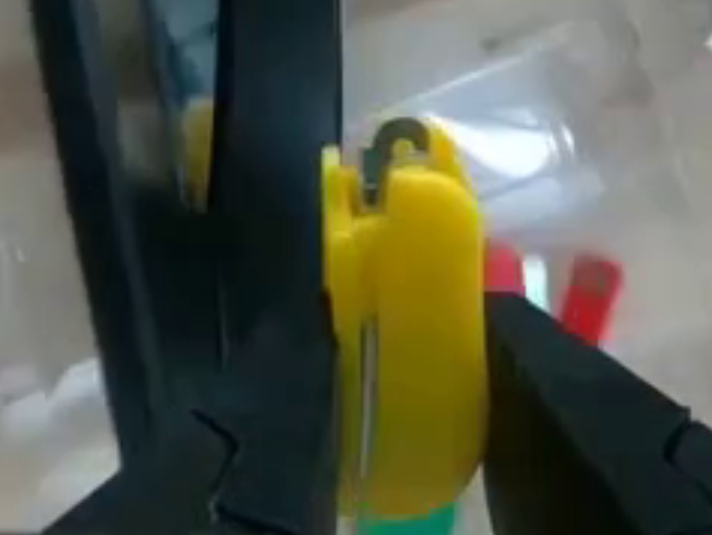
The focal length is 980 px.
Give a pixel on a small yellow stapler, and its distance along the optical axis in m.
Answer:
[398, 386], 0.092 m

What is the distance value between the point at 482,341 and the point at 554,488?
0.050ft

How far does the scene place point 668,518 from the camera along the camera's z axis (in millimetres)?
65

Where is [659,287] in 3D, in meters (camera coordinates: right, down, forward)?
(0.066, 0.004, 0.218)

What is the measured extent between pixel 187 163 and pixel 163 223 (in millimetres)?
11

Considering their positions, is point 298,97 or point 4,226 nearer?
point 298,97

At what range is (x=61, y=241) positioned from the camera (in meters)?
0.186

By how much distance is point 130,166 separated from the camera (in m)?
0.158

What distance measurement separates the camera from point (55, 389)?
0.191m

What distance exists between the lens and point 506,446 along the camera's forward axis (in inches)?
3.74

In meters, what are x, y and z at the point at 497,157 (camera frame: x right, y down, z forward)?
(0.029, -0.023, 0.203)

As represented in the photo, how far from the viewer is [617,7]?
0.204m

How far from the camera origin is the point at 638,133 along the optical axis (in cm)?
21.0

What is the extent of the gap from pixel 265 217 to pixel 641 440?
3.81 inches

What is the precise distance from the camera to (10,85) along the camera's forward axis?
17.8 cm

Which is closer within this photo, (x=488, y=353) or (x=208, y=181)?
(x=488, y=353)

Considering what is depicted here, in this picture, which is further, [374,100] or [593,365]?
[374,100]

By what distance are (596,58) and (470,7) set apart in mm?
30
